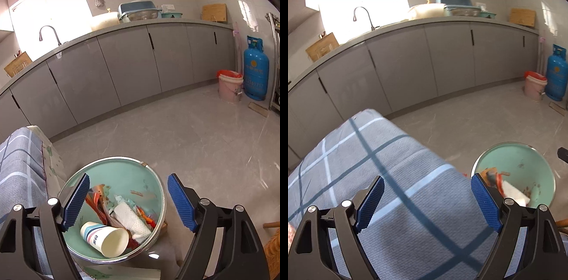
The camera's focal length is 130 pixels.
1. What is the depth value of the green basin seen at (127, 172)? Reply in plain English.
Its depth is about 292 mm.
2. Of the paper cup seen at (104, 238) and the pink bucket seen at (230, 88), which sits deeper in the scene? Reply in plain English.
Farther: the pink bucket
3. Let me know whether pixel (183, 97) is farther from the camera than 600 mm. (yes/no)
yes
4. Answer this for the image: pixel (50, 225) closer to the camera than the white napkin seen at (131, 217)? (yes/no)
yes
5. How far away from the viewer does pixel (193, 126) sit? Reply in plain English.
It's roughly 887 mm from the lens.
